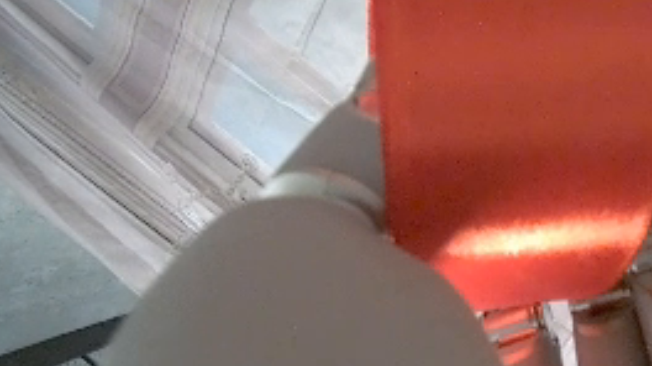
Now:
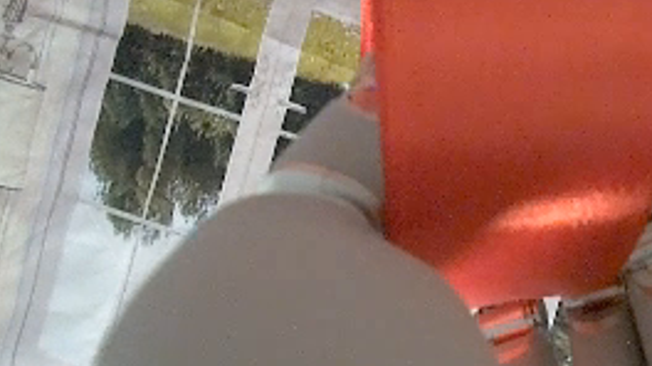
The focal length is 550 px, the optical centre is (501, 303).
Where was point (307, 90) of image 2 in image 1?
out of view
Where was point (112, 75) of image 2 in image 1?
out of view
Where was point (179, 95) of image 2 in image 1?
out of view
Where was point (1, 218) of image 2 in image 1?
out of view
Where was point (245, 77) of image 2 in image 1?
out of view
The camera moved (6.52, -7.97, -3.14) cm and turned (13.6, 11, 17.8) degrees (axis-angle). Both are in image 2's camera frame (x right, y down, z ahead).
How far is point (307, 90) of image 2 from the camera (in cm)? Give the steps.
Match in image 1: out of view, so can't triangulate
Depth by eye ≈ 59.1 cm
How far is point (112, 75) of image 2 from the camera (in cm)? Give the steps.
Match in image 1: out of view, so can't triangulate
Depth by eye ≈ 59.6 cm
